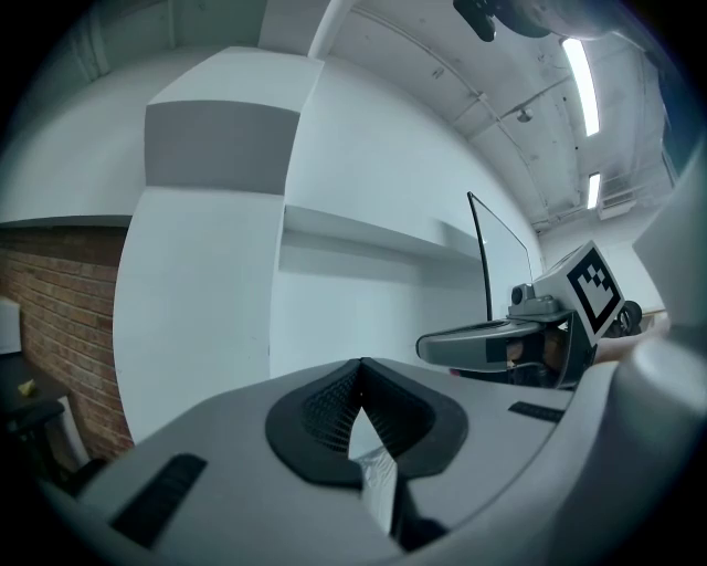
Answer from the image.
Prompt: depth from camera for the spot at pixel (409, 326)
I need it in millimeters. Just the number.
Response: 709

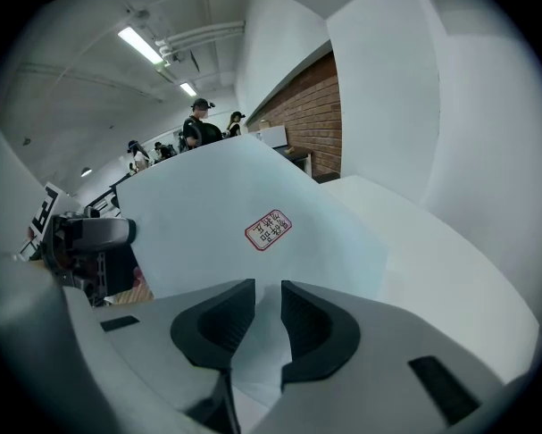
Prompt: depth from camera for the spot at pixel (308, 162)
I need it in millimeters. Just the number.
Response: 1177

